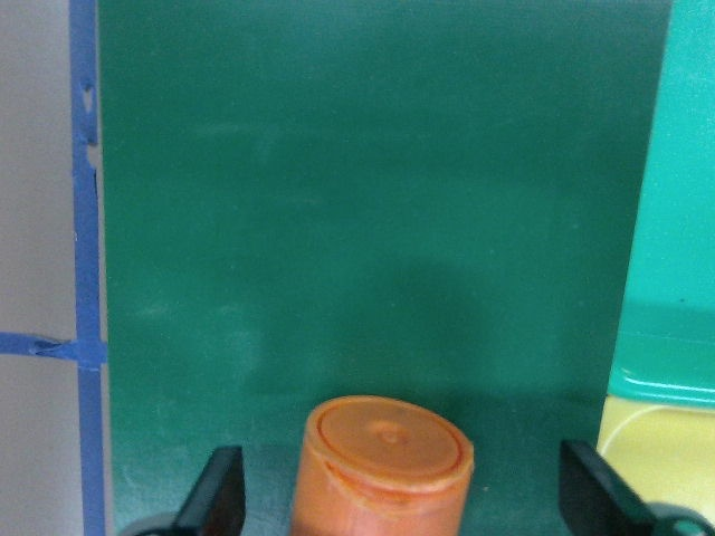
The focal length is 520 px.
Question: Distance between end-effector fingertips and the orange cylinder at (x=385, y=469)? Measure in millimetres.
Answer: 31 mm.

